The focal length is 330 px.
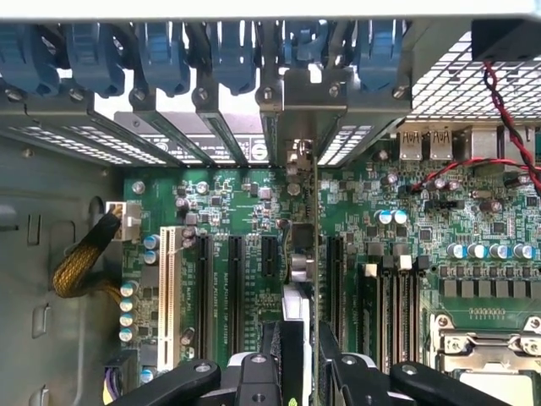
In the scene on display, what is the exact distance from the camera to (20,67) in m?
0.093

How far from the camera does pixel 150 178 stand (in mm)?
216

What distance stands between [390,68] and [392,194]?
0.131m

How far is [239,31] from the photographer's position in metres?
0.089

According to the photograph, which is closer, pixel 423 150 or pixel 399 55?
pixel 399 55

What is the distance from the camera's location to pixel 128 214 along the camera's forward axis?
197mm

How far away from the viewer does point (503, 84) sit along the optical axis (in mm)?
131

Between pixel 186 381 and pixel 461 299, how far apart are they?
7.18 inches

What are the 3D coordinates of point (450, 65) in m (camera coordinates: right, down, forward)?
(0.065, -0.050, 0.118)

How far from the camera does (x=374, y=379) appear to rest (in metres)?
0.096

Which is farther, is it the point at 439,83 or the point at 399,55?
the point at 439,83

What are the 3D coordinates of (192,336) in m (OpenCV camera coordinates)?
(-0.048, 0.081, 0.207)

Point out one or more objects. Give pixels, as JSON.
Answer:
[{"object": "gpu", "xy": [314, 255]}, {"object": "yellow-sleeved cable", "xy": [85, 263]}]

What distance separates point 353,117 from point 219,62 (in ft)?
0.152

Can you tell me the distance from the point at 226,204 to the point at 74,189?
0.086 metres

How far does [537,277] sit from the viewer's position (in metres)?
0.205

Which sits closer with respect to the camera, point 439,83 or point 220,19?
point 220,19

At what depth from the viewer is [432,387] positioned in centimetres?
9.0
